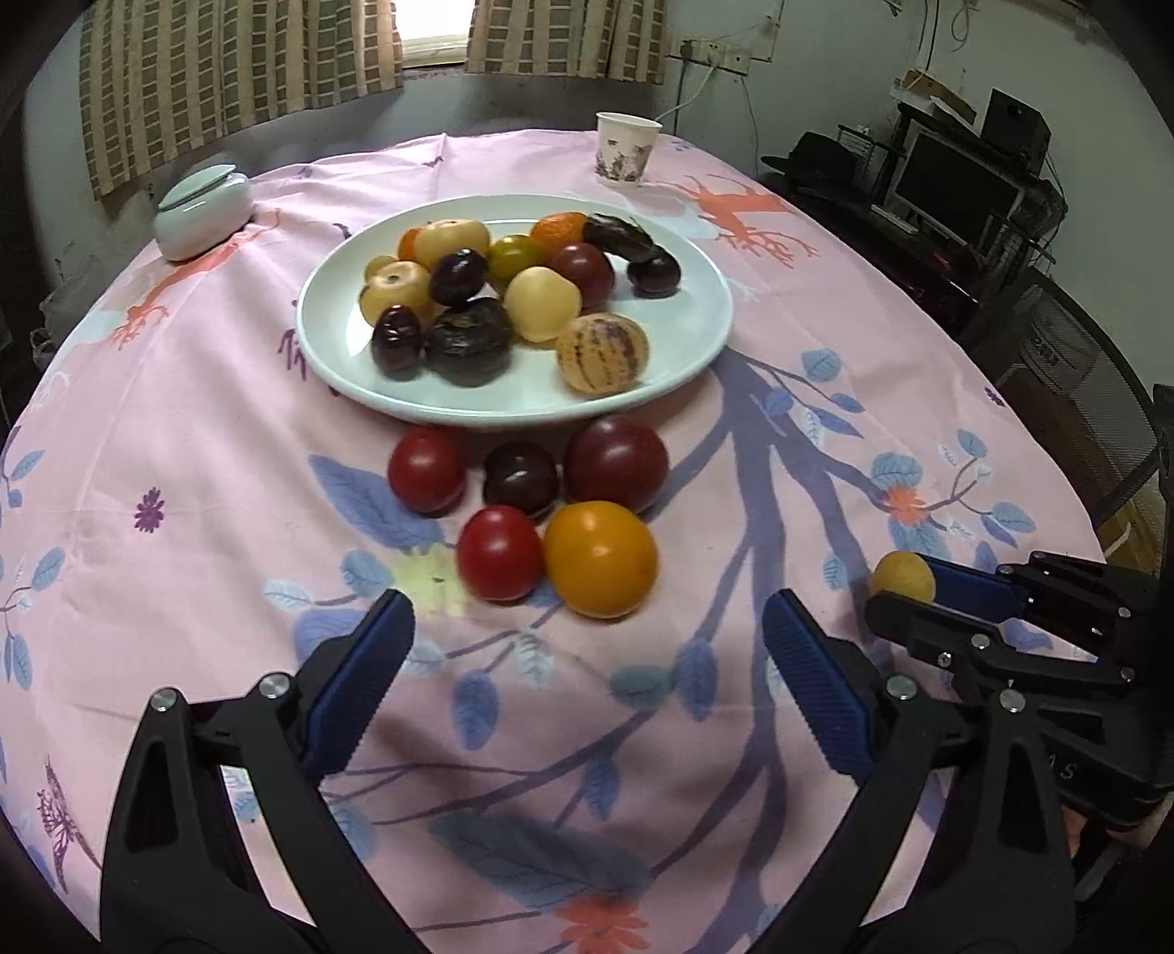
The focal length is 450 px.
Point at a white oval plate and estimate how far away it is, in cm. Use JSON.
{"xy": [687, 329], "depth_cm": 25.1}
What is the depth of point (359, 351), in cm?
21.7
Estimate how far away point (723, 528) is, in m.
0.183
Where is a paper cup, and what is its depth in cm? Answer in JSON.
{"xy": [625, 137], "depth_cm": 38.3}
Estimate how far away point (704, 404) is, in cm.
22.5
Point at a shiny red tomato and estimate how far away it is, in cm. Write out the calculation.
Pixel: (499, 548)
Edges: (499, 505), (499, 601)
Size in the image = 601 − 505 = 96 px
Physical size ≈ 3.2 cm
Distance from the camera = focal length × physical size ÷ size in the image = 450 × 3.2 ÷ 96 = 15.0 cm
